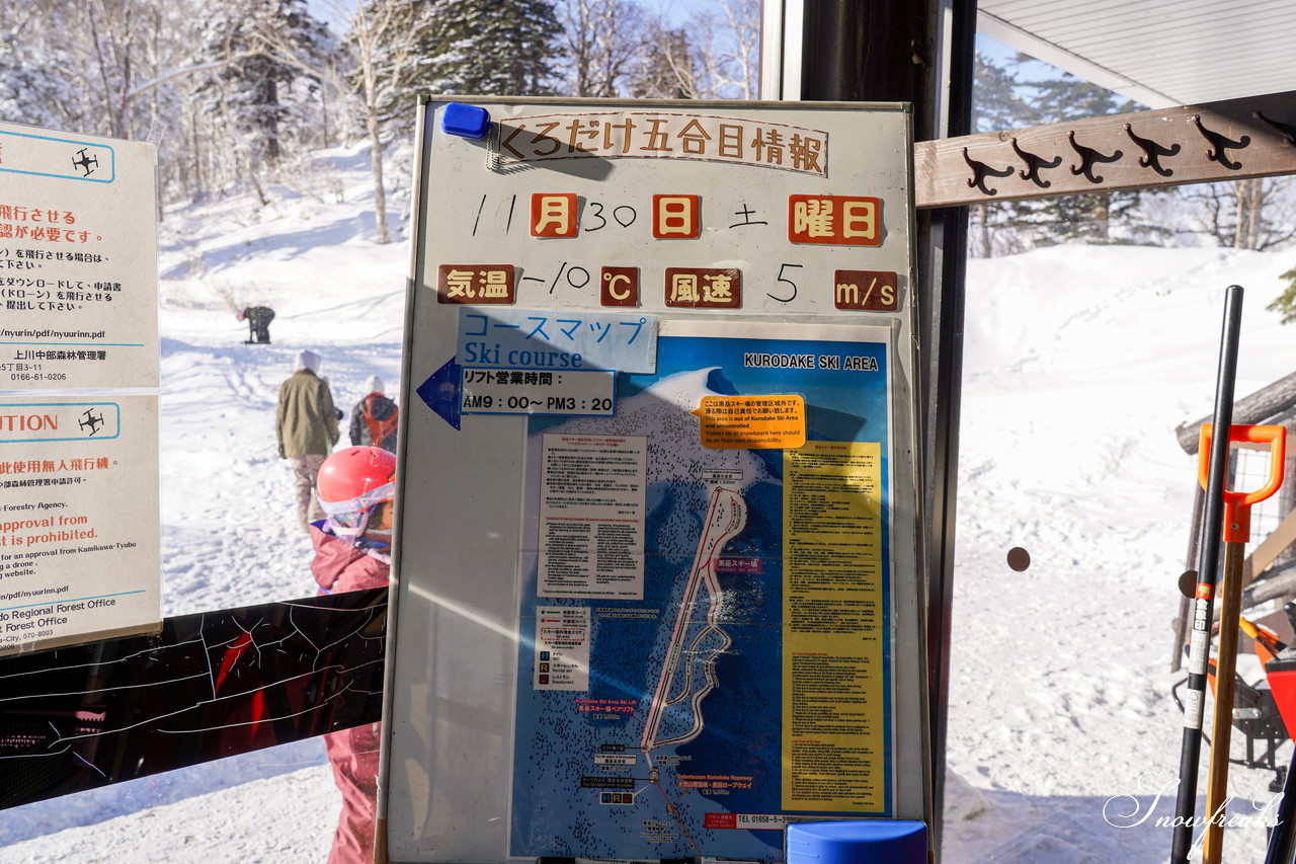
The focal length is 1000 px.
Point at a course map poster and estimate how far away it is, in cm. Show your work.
Position in the image: (718, 606)
Edges: (648, 855), (796, 326)
Size in pixels = sqrt((796 - 648)**2 + (855 - 326)**2) = 549 px
Actual size ~ 70.7 cm
Depth = focal length * actual size / size in pixels = 1000 * 70.7 / 549 = 128.8 cm
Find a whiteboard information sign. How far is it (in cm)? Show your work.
Position in the image: (655, 484)
Edges: (629, 858), (685, 105)
Size in pixels = sqrt((685 - 629)**2 + (858 - 105)**2) = 755 px
Actual size ~ 98.3 cm
Depth = focal length * actual size / size in pixels = 1000 * 98.3 / 755 = 130.2 cm
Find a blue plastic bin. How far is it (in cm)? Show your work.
Position in the image: (857, 842)
Edges: (787, 842), (925, 841)
Size in pixels = sqrt((925 - 787)**2 + (842 - 841)**2) = 138 px
Actual size ~ 16.7 cm
Depth = focal length * actual size / size in pixels = 1000 * 16.7 / 138 = 121.0 cm
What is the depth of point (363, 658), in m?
1.66
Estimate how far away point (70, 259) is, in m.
1.35
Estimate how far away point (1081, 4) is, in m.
1.94
